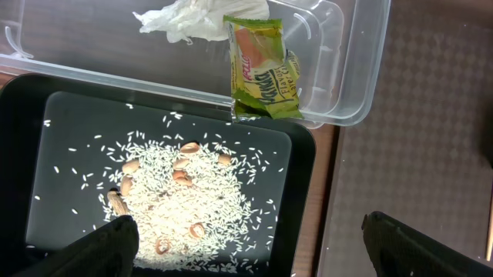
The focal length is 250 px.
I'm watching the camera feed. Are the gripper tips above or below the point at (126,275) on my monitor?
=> above
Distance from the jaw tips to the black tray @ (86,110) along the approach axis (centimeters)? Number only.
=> 15.6
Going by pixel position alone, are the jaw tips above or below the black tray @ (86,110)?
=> below
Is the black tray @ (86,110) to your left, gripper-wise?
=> yes
